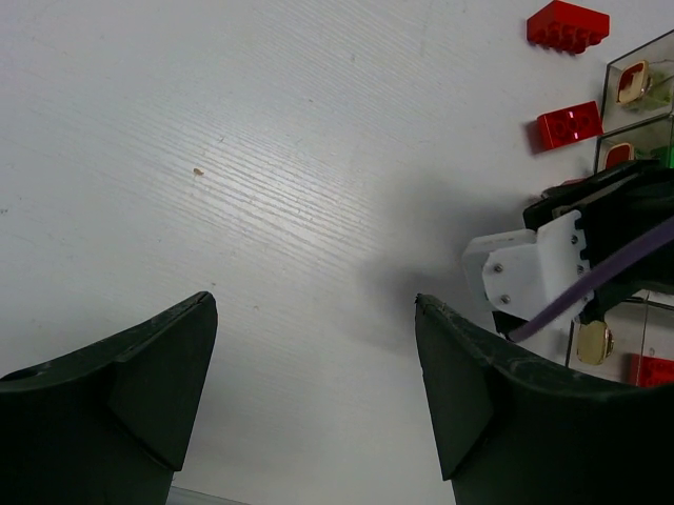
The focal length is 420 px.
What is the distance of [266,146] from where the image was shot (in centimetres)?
30.5

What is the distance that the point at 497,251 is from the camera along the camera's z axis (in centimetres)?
22.7

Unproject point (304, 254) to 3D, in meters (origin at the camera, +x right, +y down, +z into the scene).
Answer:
(-0.018, -0.002, 0.311)

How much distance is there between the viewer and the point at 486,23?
36.6 cm

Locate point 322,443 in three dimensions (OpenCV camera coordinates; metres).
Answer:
(-0.005, 0.142, 0.312)

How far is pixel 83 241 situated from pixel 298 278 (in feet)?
0.479

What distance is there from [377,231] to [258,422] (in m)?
0.169

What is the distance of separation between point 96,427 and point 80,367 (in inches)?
0.49

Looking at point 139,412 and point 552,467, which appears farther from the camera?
point 139,412

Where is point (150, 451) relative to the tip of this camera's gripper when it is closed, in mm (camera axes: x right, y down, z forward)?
(-37, 29, -54)

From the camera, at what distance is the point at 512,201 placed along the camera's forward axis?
0.370 meters

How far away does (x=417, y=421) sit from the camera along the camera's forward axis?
336mm

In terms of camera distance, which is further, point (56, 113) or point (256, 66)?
point (256, 66)

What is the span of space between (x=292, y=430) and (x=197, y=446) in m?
0.067

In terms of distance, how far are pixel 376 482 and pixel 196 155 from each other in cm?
28.4

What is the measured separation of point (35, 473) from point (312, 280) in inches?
9.94

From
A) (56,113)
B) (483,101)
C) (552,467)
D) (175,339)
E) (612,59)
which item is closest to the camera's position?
(552,467)

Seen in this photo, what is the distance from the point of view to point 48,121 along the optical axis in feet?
0.865

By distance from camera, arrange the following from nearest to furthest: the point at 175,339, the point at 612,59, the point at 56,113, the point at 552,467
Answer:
the point at 552,467, the point at 175,339, the point at 56,113, the point at 612,59

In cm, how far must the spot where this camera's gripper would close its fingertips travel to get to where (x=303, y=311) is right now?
16.3

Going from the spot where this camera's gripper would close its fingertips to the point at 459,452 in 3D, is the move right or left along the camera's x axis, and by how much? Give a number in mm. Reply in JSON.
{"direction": "right", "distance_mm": 36}

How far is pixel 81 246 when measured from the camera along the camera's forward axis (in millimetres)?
267

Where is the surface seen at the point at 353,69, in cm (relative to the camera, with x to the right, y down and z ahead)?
(1.9, -14.8, 32.7)

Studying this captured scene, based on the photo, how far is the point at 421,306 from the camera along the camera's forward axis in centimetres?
13.8

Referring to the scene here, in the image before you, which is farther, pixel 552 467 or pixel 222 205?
pixel 222 205

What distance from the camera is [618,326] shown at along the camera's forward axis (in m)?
0.405

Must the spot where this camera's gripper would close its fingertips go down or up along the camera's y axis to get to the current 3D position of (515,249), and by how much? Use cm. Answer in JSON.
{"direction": "up", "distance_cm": 2.0}
